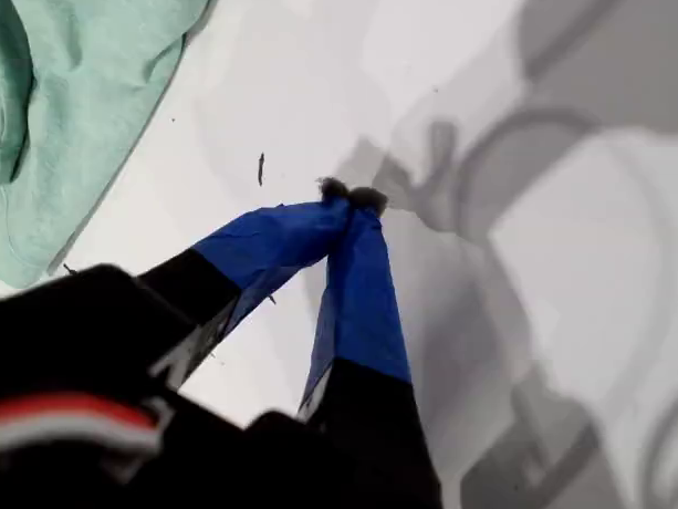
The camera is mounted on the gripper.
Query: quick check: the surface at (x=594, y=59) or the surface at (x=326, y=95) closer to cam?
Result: The nearer one is the surface at (x=594, y=59).
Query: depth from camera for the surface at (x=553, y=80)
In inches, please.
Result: Looks like 5.4 inches.
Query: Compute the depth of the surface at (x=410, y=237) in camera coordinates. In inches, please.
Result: The depth is 6.5 inches.
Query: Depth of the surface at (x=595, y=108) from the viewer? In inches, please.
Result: Looks like 5.3 inches.
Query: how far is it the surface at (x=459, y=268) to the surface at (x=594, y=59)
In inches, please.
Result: It comes to 2.5 inches.
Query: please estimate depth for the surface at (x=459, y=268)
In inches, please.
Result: About 6.3 inches from the camera.
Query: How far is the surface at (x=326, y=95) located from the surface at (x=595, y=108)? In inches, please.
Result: Looks like 3.1 inches.
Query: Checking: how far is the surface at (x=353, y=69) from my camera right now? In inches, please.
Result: That's 6.6 inches.
